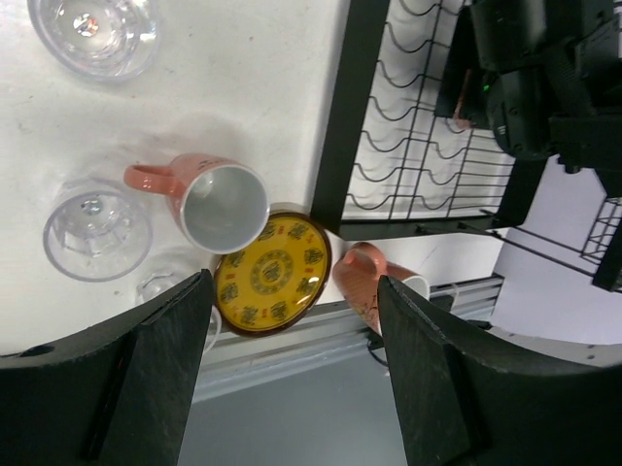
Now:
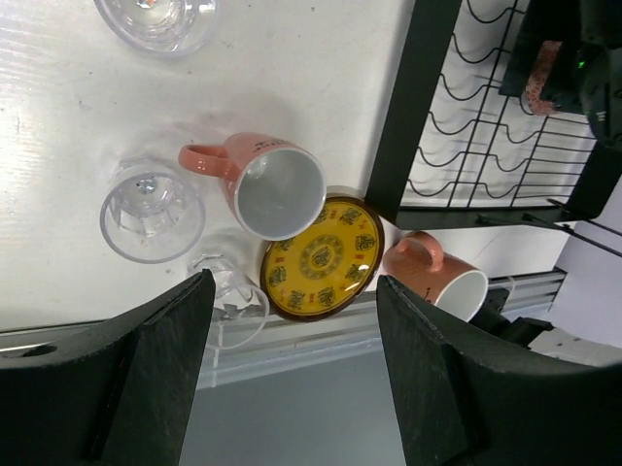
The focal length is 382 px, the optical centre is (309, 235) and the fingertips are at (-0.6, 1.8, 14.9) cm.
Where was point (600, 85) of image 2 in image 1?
[498, 104]
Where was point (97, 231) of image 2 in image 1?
[40, 253]
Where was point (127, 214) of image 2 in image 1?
[72, 235]
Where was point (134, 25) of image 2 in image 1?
[76, 51]
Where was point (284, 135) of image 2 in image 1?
[228, 155]
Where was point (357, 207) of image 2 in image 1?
[303, 222]
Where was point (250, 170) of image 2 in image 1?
[196, 188]
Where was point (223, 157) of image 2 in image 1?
[169, 176]
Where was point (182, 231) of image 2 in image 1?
[129, 250]
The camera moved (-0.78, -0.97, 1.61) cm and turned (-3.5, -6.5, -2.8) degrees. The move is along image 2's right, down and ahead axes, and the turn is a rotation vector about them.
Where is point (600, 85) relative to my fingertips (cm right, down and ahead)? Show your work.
Match in image 1: (498, 104)
Lens distortion: small
With the camera's turn undone = (498, 104) rotated by (3.5, 6.5, 2.8) degrees = (568, 79)
Shift in x = 568 - 600 = -32 px
Pixels from centre = 568 - 309 = 259 px
Depth = (focal length * move right - pixels from centre * move ahead) / shift = (382 * (-0.78) - 259 * 1.61) / (-32) = (-297.96 - 416.99) / (-32) = -714.95 / (-32) = 22.3 cm
Right of the camera ~ 17.2 cm
Down from the camera ~ -8.9 cm
Offset = (right, down, depth) - fingertips = (17.2, -8.9, 22.3) - (-0.6, 1.8, 14.9) = (17.8, -10.7, 7.4) cm
Between the fingers? no
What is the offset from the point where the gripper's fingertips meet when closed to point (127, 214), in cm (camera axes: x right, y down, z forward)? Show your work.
Match in image 1: (72, 235)
Lens distortion: small, but the point shifts too little to triangulate reliably
Estimated depth ~ 29.9 cm
Right of the camera ~ -14.4 cm
Down from the camera ~ -1.7 cm
Offset = (right, down, depth) - fingertips = (-14.4, -1.7, 29.9) - (-0.6, 1.8, 14.9) = (-13.8, -3.5, 15.0) cm
Between the fingers? no
